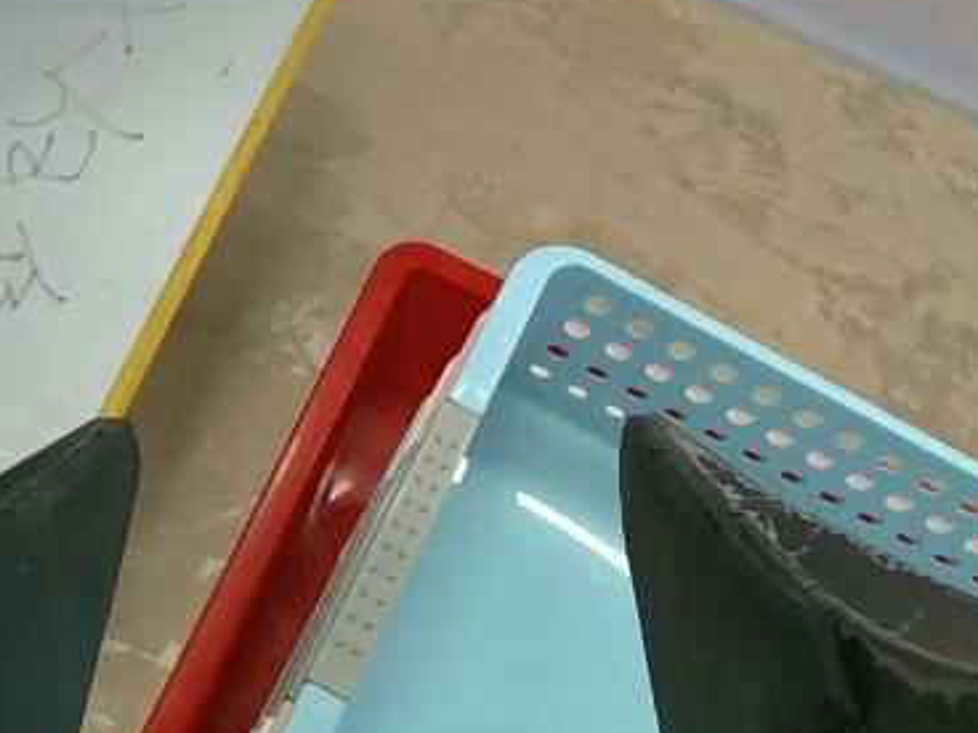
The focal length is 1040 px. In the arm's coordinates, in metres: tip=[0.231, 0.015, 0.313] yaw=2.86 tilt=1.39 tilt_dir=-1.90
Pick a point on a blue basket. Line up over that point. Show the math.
Blue basket: at (583, 338)
Going straight down, the gripper lands at: (218, 698)
Gap right in the image ≈ 0.096 m
Gap up in the image ≈ 0.096 m
Image right, in the arm's axes = (cos(yaw), sin(yaw)) = (cos(2.86), sin(2.86)) = (-0.961, 0.278)
Image up, in the arm's axes = (-sin(yaw), cos(yaw)) = (-0.278, -0.961)
Move = gap right × image right + gap up × image up = 0.096 × (-0.961, 0.278) + 0.096 × (-0.278, -0.961) = (-0.119, -0.066) m
Goal = tip + move = (0.231, 0.015) + (-0.119, -0.066) = (0.112, -0.051) m
Length of the move = √((-0.119)² + (-0.066)²) = 0.136 m
Lined up to begin with (within 0.02 m)? 0.136 ≥ 0.02, so no
